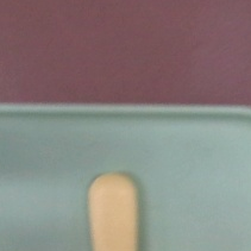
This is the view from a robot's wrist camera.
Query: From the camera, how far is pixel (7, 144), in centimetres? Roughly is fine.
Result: Roughly 23 cm.
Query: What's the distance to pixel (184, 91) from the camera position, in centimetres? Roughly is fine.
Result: The camera is 21 cm from pixel (184, 91).
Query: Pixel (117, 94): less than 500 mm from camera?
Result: Yep.
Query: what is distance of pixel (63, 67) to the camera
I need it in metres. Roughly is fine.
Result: It's 0.22 m away.
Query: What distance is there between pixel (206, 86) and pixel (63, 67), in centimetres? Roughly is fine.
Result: approx 7 cm
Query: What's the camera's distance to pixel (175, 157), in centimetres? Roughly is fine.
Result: Pixel (175, 157) sits about 21 cm away.
